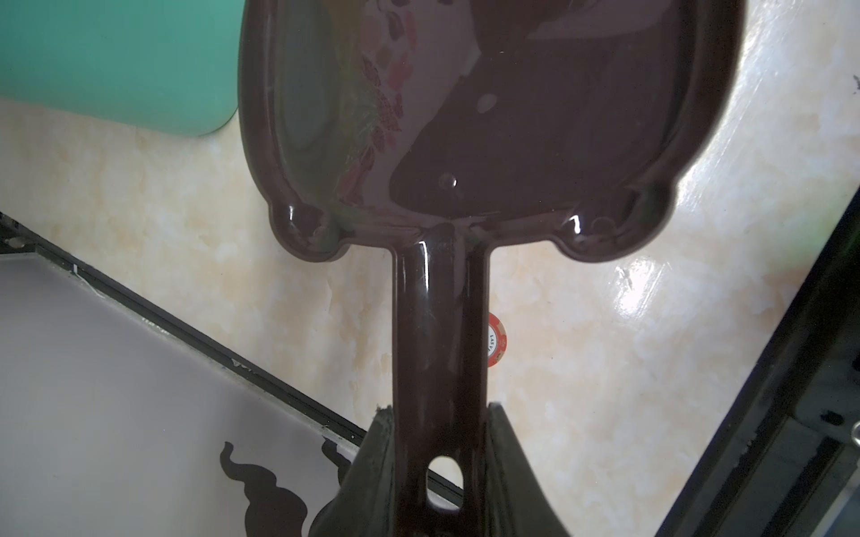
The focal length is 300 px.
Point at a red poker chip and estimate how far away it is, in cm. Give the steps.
Position in the image: (497, 340)
Endpoints: (497, 317), (497, 362)
Size in pixels = 362 - 317 = 45 px
Real size ~ 3.0 cm
Distance from the camera = focal length * real size / size in pixels = 300 * 3.0 / 45 = 20.0 cm
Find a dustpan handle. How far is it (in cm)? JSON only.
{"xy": [440, 267], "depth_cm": 8.0}
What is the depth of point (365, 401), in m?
0.243
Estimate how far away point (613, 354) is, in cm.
19.7
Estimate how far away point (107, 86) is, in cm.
16.8
